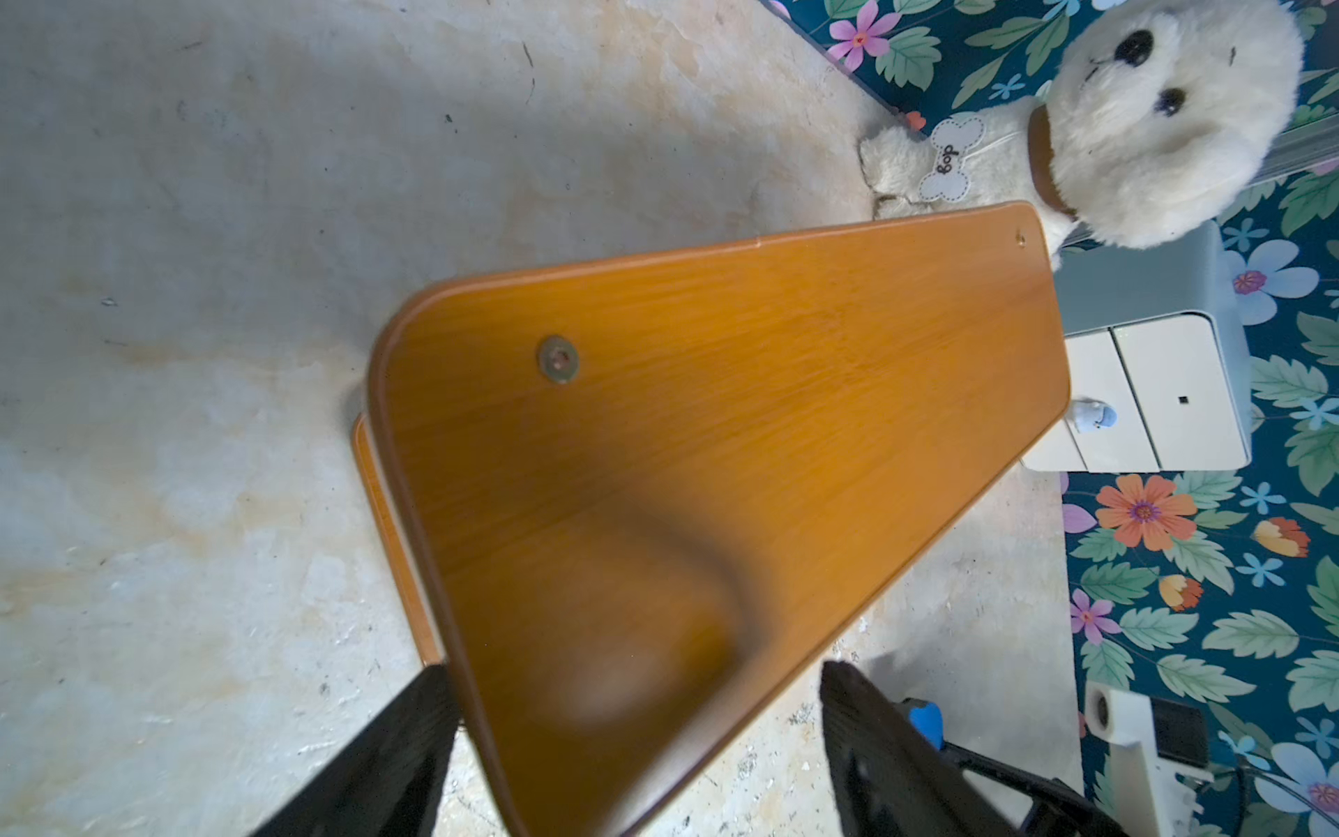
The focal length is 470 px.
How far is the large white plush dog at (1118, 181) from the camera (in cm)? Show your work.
Actual size: about 12.1 cm
Endpoints: (1059, 69), (1152, 244)
Apparent size = sqrt((1152 - 1059)^2 + (244 - 69)^2) = 198 px
Distance from the camera = focal length * actual size / apparent size = 470 * 12.1 / 198 = 28.7 cm
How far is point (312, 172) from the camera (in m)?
0.19
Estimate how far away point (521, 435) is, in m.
0.08
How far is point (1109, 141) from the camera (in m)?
0.29
